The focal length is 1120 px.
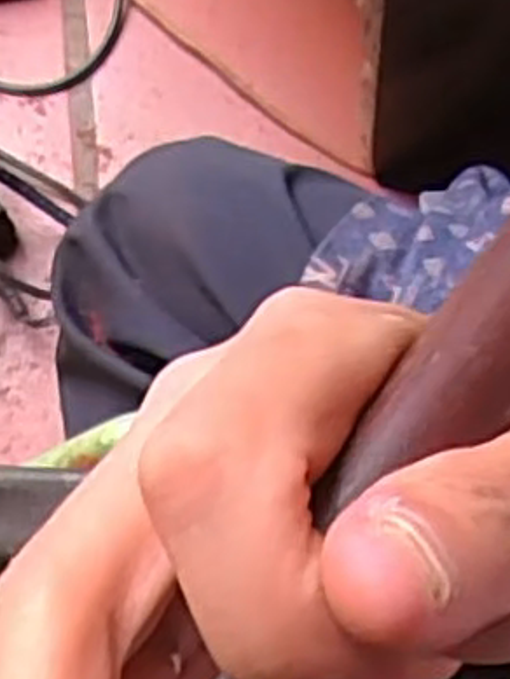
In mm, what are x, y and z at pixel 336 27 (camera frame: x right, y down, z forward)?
(62, -240, 838)

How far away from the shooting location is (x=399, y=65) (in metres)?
0.682

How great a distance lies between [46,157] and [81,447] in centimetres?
35.3

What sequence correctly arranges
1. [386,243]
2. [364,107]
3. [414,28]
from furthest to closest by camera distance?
[364,107], [414,28], [386,243]

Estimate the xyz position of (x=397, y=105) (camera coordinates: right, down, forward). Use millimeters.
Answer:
(96, -157, 739)

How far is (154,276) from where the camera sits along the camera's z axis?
56.5cm

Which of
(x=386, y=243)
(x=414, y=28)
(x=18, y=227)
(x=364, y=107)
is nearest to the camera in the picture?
(x=386, y=243)

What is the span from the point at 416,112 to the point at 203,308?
0.282 m

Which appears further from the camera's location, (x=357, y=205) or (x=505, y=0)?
(x=505, y=0)

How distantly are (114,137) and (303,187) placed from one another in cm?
30.7

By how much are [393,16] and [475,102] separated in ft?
0.651

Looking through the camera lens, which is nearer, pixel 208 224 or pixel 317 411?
pixel 317 411

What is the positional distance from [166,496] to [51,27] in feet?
2.600

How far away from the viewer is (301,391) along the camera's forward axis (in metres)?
0.145

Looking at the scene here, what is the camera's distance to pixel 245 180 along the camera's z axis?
0.560m

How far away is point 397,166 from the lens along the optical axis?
83.6cm

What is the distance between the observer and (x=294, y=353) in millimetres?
151

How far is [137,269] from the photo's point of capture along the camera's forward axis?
568mm

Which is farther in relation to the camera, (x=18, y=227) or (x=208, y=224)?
(x=18, y=227)

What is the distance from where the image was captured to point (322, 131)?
82.2 centimetres

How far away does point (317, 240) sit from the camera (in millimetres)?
549

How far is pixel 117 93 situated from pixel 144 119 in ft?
0.098

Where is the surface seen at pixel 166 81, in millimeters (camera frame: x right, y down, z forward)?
(-68, -197, 843)
